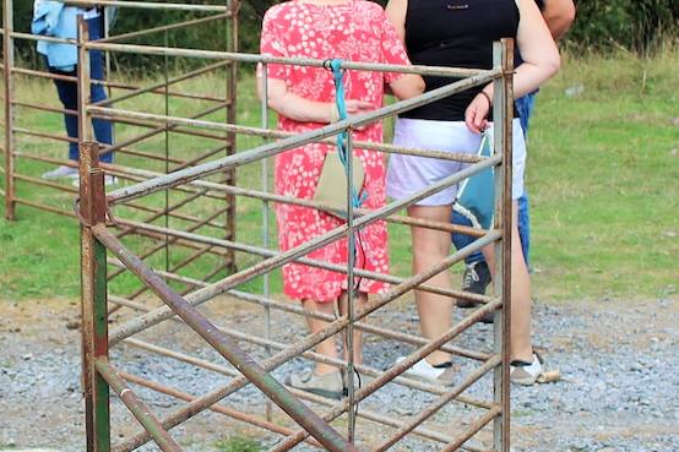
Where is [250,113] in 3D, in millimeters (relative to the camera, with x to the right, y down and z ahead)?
(-749, -951, 13512)

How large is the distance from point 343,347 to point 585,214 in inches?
247

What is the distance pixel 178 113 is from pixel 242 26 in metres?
6.33

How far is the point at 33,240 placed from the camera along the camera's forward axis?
32.1ft

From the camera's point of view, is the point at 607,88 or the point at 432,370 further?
the point at 607,88

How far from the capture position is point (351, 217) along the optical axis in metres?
4.47

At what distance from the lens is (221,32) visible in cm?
1833

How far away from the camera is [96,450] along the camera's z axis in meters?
3.22

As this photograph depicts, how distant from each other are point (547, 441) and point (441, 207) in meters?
1.01

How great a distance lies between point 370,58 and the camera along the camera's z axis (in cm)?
638

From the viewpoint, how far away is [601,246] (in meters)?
9.97

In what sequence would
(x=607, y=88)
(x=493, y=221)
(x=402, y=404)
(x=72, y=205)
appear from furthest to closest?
(x=607, y=88)
(x=72, y=205)
(x=402, y=404)
(x=493, y=221)

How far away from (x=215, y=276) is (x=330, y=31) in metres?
2.54

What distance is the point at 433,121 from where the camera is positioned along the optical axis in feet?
21.3

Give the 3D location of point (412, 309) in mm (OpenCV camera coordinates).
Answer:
(388, 448, 8732)

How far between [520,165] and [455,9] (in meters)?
0.81

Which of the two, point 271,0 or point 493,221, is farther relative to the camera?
point 271,0

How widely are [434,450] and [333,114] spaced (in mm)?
1371

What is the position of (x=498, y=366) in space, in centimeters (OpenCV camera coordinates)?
(51, 45, 527)

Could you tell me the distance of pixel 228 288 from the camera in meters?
4.16

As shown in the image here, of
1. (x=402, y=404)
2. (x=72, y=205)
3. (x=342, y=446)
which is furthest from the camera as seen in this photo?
(x=72, y=205)

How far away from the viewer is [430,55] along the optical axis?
6.49 meters

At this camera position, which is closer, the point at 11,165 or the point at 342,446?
the point at 342,446
